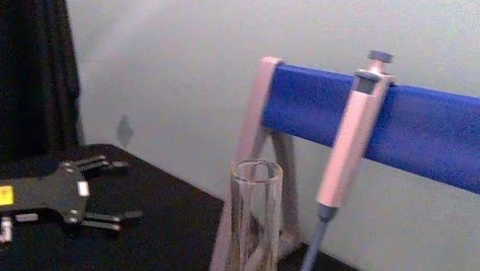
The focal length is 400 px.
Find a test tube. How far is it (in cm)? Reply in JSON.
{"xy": [259, 186], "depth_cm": 11.9}
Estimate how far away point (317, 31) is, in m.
0.499
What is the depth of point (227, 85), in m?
0.637
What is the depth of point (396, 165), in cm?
33.3
